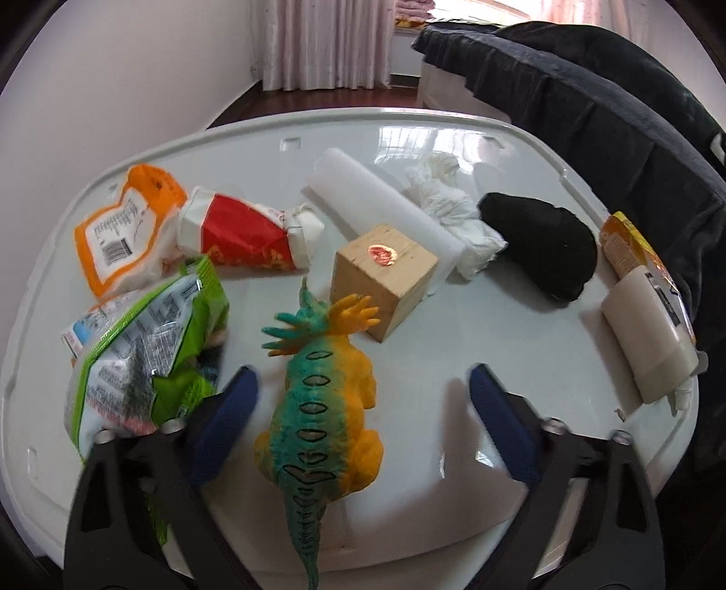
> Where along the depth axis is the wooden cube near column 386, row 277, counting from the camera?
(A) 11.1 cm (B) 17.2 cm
(A) 11.1 cm
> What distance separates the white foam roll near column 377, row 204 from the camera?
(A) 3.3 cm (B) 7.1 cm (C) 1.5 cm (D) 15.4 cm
(D) 15.4 cm
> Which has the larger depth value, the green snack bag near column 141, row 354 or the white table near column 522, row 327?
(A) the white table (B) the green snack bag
(A) the white table
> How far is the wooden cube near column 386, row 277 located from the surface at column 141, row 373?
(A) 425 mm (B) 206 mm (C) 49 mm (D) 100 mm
(D) 100 mm
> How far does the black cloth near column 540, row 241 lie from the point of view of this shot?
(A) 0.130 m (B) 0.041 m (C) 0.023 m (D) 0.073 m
(A) 0.130 m
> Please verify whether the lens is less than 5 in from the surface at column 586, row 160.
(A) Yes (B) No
(B) No
